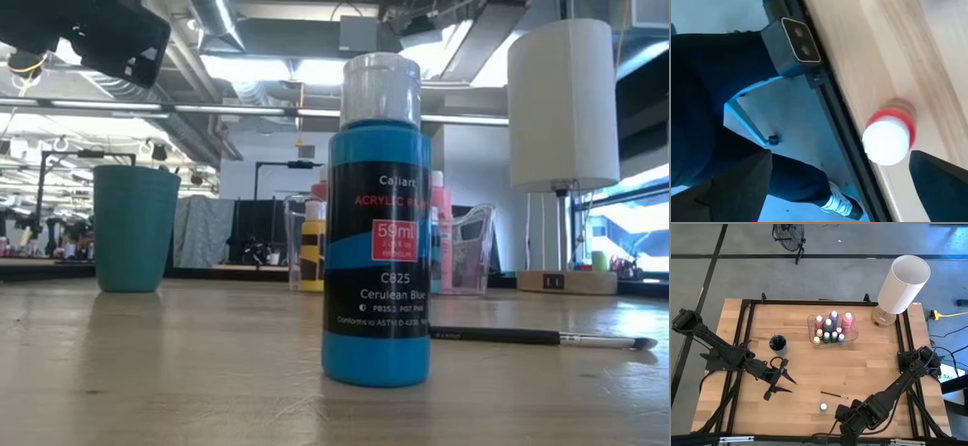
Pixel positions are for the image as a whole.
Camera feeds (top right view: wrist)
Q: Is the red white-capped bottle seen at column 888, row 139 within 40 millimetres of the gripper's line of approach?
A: Yes.
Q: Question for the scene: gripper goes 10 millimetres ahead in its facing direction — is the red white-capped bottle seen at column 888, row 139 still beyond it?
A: Yes.
